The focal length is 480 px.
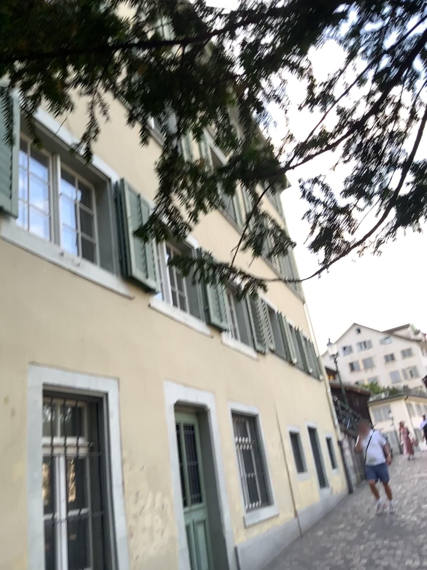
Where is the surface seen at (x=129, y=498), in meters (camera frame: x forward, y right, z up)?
(4.16, -0.75, -1.88)

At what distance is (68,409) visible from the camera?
155 inches

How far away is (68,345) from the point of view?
395 cm

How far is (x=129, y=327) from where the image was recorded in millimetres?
4941

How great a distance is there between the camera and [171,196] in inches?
46.4

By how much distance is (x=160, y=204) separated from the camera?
120 cm

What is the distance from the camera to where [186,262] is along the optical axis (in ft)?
5.63

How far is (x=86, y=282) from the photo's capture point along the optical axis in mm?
4406

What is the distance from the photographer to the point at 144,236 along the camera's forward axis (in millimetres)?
1250

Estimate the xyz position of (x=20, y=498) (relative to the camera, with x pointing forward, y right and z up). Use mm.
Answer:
(3053, -1247, -1380)

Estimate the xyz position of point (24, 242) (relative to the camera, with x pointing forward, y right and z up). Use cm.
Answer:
(373, -149, 32)

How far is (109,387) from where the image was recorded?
13.9 feet

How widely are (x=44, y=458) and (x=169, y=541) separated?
166 centimetres

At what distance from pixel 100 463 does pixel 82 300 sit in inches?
55.6
